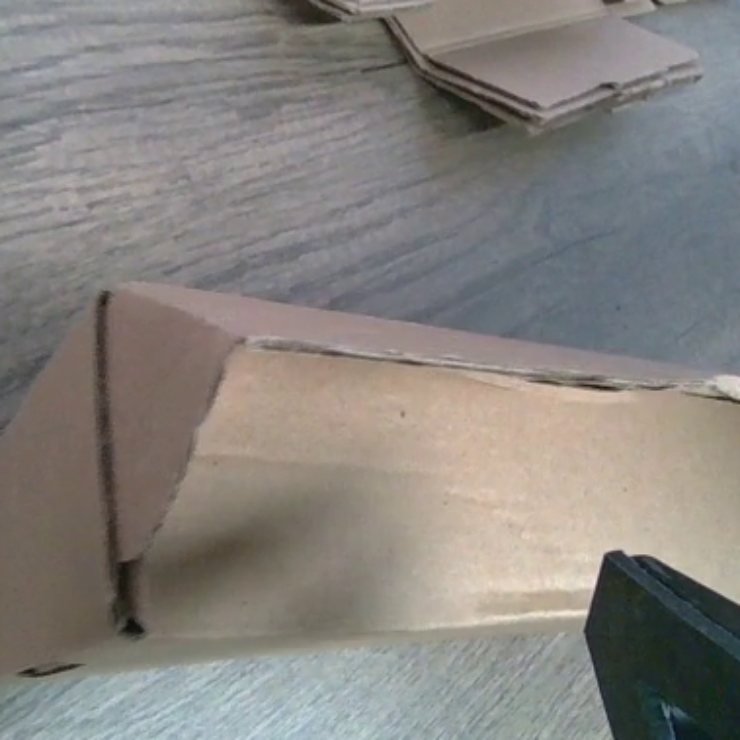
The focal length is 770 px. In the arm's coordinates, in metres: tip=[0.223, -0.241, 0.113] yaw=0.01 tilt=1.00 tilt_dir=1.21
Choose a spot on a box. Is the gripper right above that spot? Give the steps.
Box: pixel (145, 526)
Going straight down, the gripper lands at: (235, 613)
Offset right in the image ≈ -0.014 m
Offset up in the image ≈ 0.010 m
Image right, in the arm's axes = (cos(yaw), sin(yaw)) = (cos(0.01), sin(0.01)) = (1.000, 0.010)
Image up, in the arm's axes = (-sin(yaw), cos(yaw)) = (-0.010, 1.000)
Move = offset right × image right + offset up × image up = -0.014 × (1.000, 0.010) + 0.010 × (-0.010, 1.000) = (-0.014, 0.010) m
Target = tip + move = (0.223, -0.241) + (-0.014, 0.010) = (0.209, -0.231) m
Distance to move = √((-0.014)² + 0.010²) = 0.017 m
Lined up (within 0.02 m)? 0.017 < 0.02, so yes
